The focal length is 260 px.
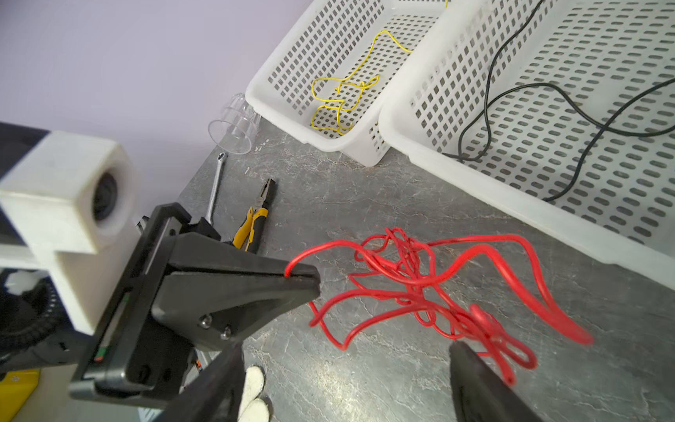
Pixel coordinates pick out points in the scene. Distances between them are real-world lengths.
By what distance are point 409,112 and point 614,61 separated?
0.714 ft

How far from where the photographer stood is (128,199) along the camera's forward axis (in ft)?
0.360

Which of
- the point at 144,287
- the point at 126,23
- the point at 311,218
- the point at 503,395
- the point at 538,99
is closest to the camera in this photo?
the point at 503,395

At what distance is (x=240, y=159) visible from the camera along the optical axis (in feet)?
1.809

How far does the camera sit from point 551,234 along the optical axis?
0.503 ft

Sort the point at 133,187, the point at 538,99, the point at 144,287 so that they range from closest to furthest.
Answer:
1. the point at 133,187
2. the point at 144,287
3. the point at 538,99

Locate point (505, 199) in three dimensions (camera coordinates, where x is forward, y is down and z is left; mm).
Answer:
(171, -8, -111)

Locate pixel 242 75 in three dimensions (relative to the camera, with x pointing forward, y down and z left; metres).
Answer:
(0.657, -0.315, 0.234)

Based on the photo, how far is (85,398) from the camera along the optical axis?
0.120 meters

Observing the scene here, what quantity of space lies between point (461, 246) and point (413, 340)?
10.2cm

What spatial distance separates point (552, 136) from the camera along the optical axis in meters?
0.262

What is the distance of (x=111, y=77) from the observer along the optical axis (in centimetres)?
50.9

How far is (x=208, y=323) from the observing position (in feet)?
0.494

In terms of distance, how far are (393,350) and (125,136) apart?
0.635 m

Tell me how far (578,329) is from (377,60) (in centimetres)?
42.5

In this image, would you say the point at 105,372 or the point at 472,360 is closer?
the point at 472,360

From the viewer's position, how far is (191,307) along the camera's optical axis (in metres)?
0.134

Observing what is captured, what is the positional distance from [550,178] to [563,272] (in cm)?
8.4

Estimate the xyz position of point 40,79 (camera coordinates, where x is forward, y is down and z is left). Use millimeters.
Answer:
(456, -206, 497)

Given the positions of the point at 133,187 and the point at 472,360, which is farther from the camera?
the point at 133,187

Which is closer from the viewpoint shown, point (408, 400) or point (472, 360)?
point (472, 360)

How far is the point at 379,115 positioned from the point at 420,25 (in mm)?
271

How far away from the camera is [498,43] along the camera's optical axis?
29.1 centimetres
